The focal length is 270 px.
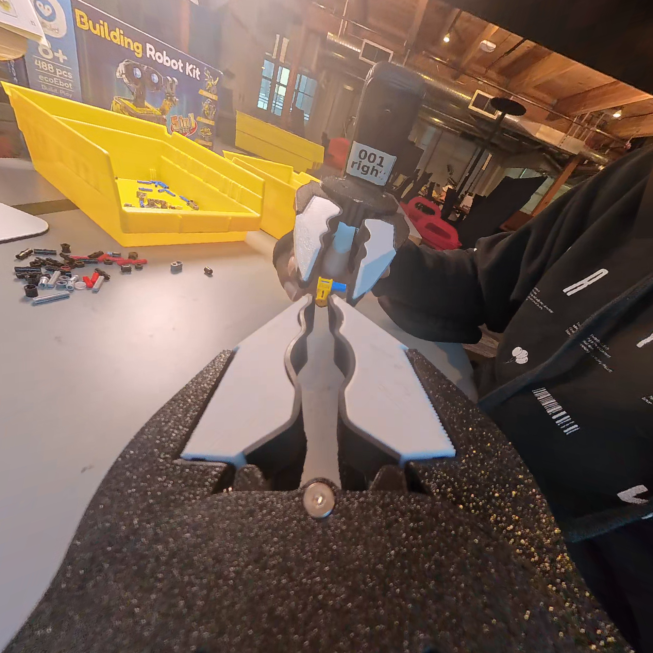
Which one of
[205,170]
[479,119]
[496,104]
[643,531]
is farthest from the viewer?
[479,119]

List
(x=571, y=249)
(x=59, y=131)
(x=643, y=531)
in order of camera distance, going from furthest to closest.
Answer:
(x=59, y=131) > (x=571, y=249) > (x=643, y=531)

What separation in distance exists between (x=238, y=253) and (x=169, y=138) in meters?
0.302

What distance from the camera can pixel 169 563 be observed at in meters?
0.044

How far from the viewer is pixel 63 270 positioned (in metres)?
0.258

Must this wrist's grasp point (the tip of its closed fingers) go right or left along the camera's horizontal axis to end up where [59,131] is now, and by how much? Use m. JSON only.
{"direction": "left", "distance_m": 0.303}

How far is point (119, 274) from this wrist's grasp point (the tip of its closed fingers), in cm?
26.0

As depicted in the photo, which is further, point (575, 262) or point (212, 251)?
point (212, 251)

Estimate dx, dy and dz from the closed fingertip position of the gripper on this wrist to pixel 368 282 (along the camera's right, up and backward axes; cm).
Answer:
(2.6, 1.3, -1.5)

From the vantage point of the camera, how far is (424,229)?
104.6 centimetres

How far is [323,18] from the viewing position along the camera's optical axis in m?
4.200

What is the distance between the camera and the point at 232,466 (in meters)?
0.062

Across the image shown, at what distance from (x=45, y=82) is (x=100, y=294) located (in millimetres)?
409

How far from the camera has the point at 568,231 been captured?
0.293 m

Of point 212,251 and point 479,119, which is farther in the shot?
point 479,119

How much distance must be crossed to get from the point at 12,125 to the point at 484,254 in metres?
2.385

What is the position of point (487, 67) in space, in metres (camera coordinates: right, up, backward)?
(2.815, 4.536, -4.799)

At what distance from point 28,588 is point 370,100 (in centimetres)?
32.6

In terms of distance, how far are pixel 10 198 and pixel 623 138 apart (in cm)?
760.3

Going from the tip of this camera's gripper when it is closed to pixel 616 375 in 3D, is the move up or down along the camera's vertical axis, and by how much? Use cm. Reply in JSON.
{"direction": "down", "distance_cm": 4.9}

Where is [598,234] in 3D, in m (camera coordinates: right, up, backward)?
(0.254, 0.086, -0.256)

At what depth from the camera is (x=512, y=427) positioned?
0.233 meters

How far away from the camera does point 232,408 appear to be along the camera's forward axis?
75 millimetres

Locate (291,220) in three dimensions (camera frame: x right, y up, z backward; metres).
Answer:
(-0.064, 0.192, -0.497)

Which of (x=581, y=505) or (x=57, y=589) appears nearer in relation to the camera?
(x=57, y=589)

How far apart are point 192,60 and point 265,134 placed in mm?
430

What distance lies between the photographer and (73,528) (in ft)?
0.421
